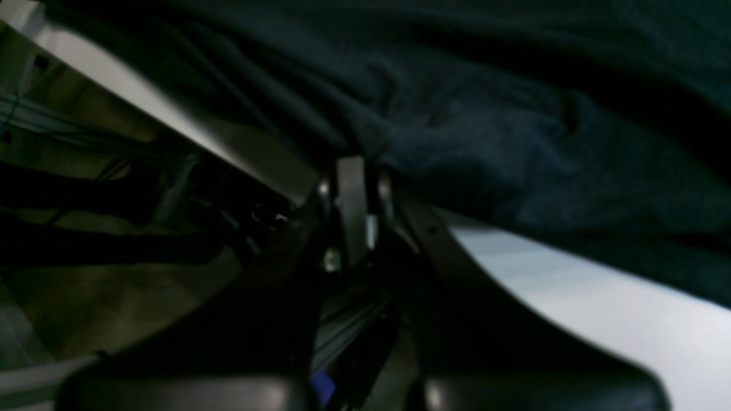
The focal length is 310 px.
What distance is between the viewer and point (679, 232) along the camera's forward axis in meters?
0.123

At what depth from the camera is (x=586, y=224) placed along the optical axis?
0.418 ft

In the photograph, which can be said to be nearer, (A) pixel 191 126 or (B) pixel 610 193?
(B) pixel 610 193

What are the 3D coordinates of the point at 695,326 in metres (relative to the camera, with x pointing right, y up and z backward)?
(0.133, -0.049, -0.124)

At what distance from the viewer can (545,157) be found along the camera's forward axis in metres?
0.132

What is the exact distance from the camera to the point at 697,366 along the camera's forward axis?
12.2cm

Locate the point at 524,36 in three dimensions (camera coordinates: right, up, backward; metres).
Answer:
(0.069, 0.074, -0.136)

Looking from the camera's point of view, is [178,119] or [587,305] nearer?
[587,305]

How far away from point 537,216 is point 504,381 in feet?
0.363

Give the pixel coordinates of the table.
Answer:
(599, 297)

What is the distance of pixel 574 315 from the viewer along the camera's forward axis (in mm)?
134

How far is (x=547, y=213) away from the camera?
131 mm

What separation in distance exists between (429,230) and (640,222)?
10.5 centimetres

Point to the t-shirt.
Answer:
[485,131]

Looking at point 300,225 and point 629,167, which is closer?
point 300,225

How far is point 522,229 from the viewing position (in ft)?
0.437

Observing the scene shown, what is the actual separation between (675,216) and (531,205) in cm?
5.3

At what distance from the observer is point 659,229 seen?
0.124 meters

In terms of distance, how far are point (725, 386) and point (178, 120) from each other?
295 mm
